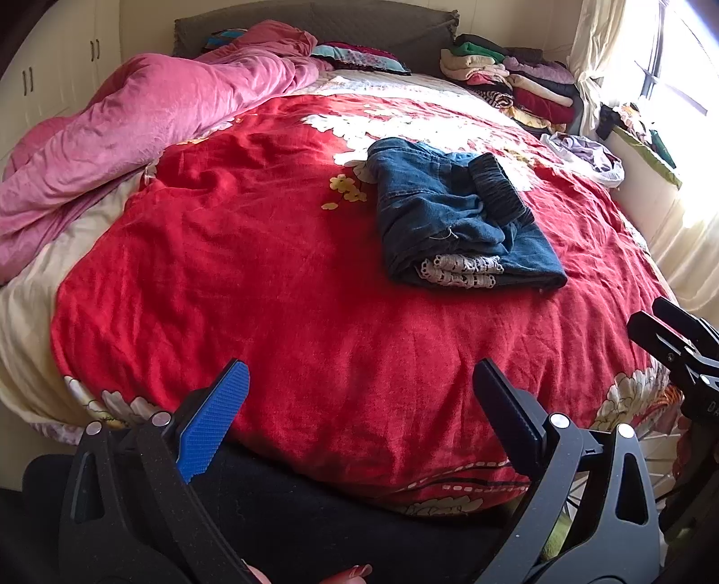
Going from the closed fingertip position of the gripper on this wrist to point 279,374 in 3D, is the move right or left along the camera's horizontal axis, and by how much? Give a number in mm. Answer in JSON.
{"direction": "left", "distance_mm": 50}

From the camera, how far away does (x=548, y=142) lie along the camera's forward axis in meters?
1.214

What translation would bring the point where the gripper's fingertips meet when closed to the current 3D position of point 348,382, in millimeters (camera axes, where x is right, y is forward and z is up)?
(-7, 36, -25)

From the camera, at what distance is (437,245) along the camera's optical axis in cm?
18.5

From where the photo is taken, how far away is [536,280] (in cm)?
21.3

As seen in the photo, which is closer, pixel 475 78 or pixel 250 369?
pixel 250 369

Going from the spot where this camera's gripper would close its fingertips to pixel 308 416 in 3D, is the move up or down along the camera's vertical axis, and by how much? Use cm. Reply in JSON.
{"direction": "down", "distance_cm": 4.4}

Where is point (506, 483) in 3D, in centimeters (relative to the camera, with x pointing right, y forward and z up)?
(11.6, 15.3, -15.4)

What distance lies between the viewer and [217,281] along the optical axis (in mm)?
195

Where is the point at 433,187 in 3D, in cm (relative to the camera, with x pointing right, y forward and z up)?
(6.5, 22.2, 8.6)

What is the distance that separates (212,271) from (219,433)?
152mm

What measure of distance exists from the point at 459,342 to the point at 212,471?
189 mm

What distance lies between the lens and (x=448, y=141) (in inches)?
16.45

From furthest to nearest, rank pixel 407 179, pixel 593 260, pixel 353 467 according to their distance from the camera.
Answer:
pixel 593 260
pixel 407 179
pixel 353 467

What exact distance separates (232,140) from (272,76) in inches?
20.27

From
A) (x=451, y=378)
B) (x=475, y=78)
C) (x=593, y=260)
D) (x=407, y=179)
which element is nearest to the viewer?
(x=451, y=378)

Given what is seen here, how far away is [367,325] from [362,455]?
0.087m

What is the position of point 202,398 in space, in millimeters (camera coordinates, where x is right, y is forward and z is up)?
(-53, 78, -38)

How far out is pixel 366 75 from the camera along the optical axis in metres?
1.118

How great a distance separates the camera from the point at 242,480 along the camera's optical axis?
0.125 meters

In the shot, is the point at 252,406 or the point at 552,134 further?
the point at 552,134

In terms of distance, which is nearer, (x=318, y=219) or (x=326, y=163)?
(x=318, y=219)

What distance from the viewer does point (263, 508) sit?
4.48 inches

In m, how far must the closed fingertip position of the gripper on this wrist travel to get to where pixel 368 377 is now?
0.045

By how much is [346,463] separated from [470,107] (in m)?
1.055

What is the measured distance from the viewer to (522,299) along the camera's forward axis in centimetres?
21.4

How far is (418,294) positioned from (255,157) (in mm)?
275
